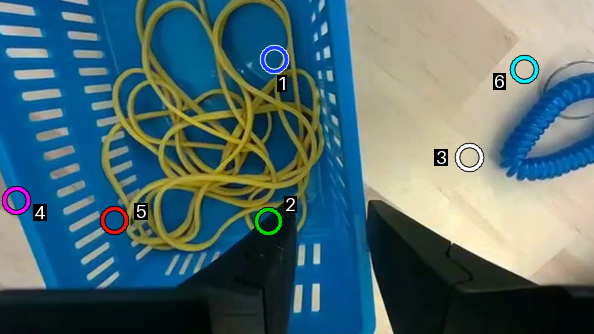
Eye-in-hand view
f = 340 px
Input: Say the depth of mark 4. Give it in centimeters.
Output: Approx. 11.2 cm
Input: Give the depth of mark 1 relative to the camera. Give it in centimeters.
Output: Approx. 14.3 cm
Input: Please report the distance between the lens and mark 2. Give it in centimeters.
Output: Approx. 8.8 cm
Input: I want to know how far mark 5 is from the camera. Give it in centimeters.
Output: Approx. 14.7 cm
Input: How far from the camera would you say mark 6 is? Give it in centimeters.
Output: Approx. 13.6 cm
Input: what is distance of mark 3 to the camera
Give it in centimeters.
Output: Approx. 14.9 cm
